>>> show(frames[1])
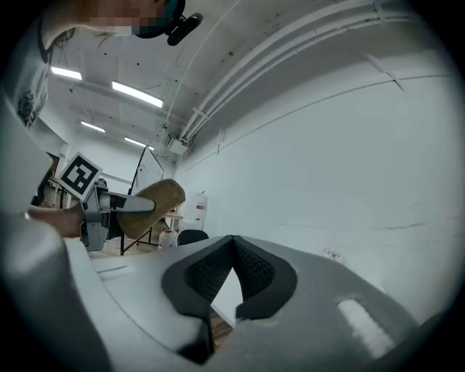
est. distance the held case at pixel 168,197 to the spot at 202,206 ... 154 centimeters.
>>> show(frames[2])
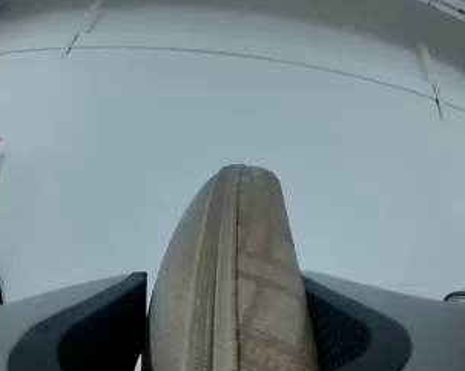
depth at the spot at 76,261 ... 86 centimeters.
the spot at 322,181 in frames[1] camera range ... 63 centimeters.
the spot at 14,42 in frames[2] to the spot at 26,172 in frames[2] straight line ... 135 centimeters.
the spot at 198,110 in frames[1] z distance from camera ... 166 centimeters.
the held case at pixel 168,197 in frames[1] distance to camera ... 22 centimeters.
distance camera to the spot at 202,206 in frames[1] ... 169 centimeters.
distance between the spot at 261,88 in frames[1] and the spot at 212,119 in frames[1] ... 165 centimeters.
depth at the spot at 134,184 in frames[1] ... 101 centimeters.
